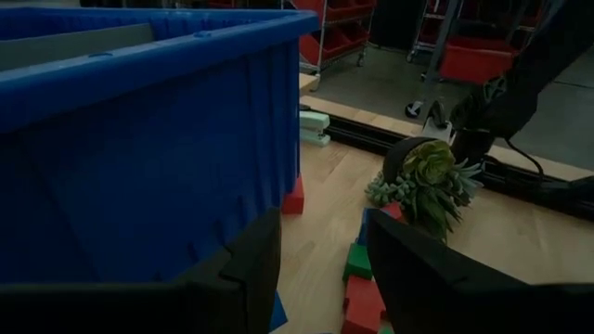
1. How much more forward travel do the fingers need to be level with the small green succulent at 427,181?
The forward distance from the fingertips along the tool axis to the small green succulent at 427,181 is 10.3 inches.
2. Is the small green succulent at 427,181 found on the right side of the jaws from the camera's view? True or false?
true
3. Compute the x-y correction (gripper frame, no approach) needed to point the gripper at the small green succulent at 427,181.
The alignment correction needed for the small green succulent at 427,181 in the end effector's frame is 6.0 inches to the right and 3.5 inches down.
